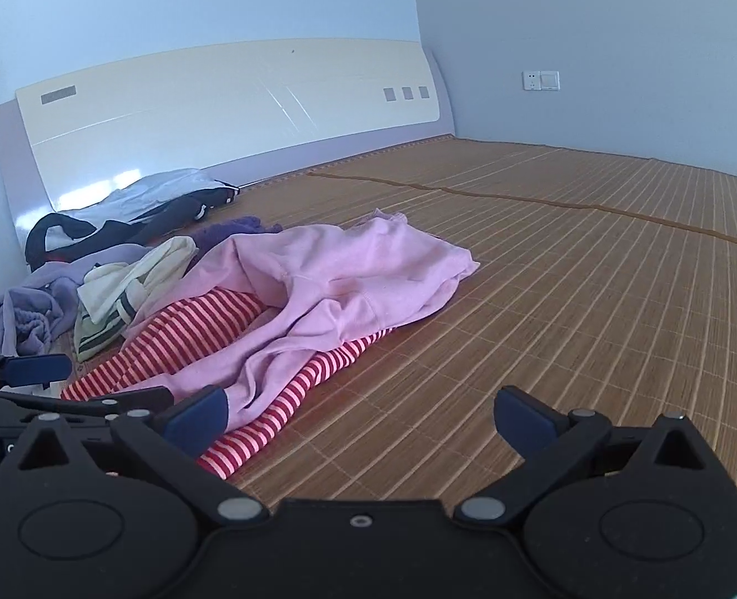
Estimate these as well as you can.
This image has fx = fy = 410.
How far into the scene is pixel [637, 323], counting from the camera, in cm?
Approx. 38.2cm
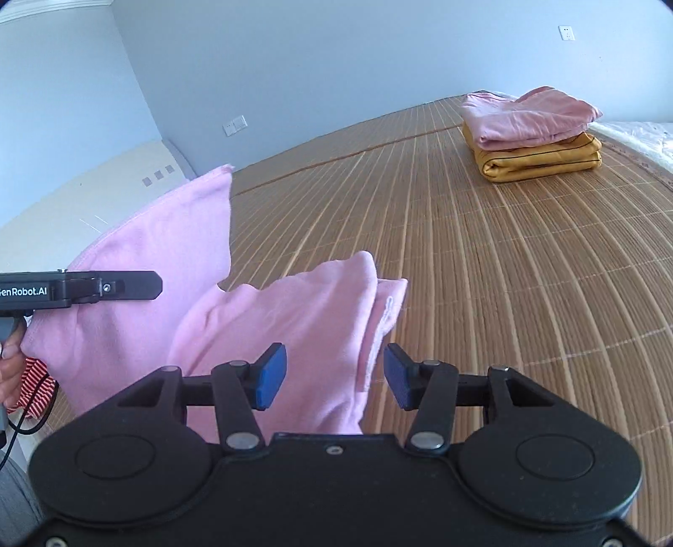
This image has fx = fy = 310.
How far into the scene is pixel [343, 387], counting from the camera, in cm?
Approx. 15.4cm
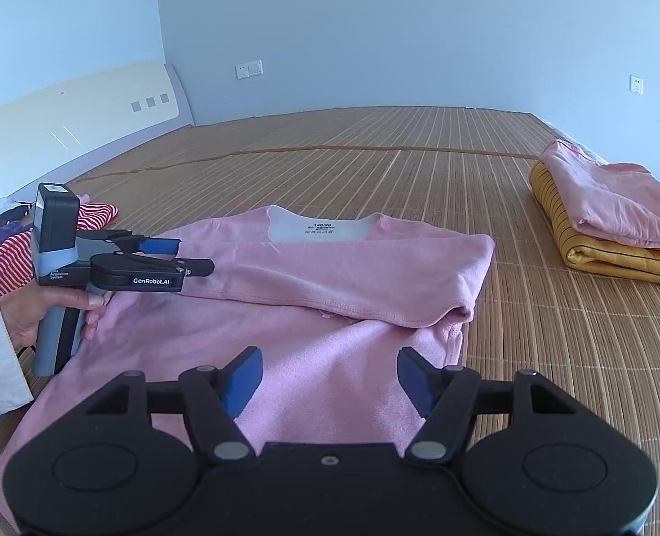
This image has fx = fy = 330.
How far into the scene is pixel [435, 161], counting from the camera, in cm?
Approx. 62.8cm
